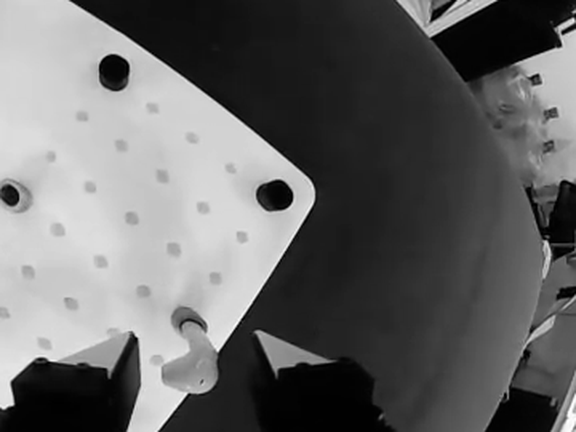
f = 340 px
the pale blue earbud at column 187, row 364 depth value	9.1 centimetres
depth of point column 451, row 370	22.0 centimetres
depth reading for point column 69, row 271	10.2 centimetres
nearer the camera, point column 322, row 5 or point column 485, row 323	Point column 322, row 5
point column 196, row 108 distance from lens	12.8 centimetres
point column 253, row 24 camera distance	15.0 centimetres
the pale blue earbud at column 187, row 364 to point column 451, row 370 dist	21.8 centimetres
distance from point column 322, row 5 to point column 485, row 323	26.8 centimetres
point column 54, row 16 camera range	9.9 centimetres
